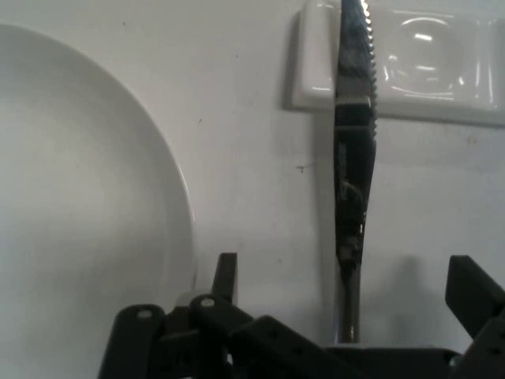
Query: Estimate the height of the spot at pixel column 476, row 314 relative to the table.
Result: Its height is 6.3 cm.
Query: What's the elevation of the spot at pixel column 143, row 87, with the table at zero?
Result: It's 0.0 cm up.
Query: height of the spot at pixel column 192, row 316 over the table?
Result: It's 8.5 cm up.
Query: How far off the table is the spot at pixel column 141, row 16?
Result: It's 0.0 cm up.
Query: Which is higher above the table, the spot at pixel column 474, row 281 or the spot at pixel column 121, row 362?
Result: It's the spot at pixel column 121, row 362.
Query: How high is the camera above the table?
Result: It's 21.1 cm up.
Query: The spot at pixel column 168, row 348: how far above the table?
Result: Its height is 9.4 cm.
